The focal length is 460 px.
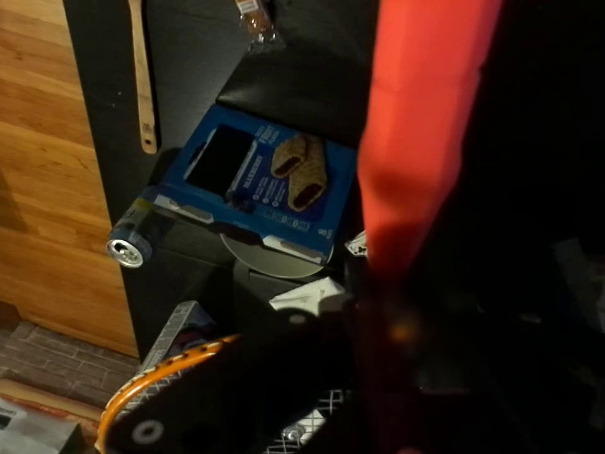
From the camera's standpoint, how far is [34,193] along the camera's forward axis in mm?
2207

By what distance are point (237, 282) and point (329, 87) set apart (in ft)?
1.462

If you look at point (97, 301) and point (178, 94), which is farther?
point (97, 301)

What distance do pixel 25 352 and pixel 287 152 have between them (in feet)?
11.687

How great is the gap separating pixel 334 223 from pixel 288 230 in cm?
5.5

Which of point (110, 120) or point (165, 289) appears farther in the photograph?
point (165, 289)

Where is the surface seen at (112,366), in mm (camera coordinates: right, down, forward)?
(-1401, 1031, 3399)

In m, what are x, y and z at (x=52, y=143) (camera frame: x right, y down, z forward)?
(-1.044, -0.349, 1.933)

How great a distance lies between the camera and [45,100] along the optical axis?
1778 millimetres

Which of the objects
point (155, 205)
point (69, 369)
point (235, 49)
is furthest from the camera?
point (69, 369)

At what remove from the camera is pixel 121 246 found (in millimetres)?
676

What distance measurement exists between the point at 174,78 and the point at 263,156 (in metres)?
0.155

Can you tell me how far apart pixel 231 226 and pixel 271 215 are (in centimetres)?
4.7

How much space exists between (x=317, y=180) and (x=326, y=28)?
0.168 metres

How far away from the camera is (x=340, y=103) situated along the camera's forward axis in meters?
0.553

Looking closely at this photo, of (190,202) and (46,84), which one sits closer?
(190,202)

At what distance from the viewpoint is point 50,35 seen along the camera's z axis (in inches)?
61.69

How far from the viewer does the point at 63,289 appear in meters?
2.813

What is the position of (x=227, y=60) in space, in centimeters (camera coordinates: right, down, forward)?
(-9.0, -19.9, 55.4)

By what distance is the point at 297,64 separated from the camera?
0.533m

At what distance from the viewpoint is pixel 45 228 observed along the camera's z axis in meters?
2.396

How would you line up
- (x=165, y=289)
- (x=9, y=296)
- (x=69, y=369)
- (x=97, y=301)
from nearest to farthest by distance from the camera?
(x=165, y=289)
(x=97, y=301)
(x=9, y=296)
(x=69, y=369)

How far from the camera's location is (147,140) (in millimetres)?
676
